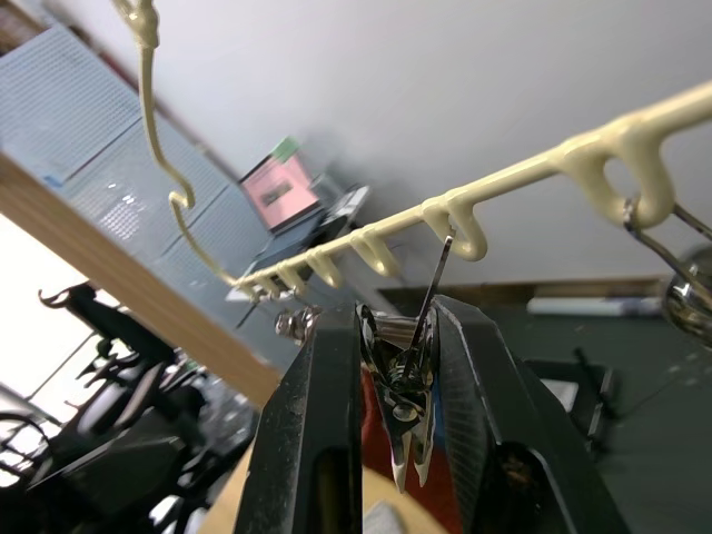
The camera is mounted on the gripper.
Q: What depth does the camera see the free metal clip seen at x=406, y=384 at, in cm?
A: roughly 10.0cm
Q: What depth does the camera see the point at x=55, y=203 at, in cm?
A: roughly 45.8cm
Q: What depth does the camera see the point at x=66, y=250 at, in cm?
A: roughly 45.7cm
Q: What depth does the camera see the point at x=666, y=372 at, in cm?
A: roughly 86.2cm
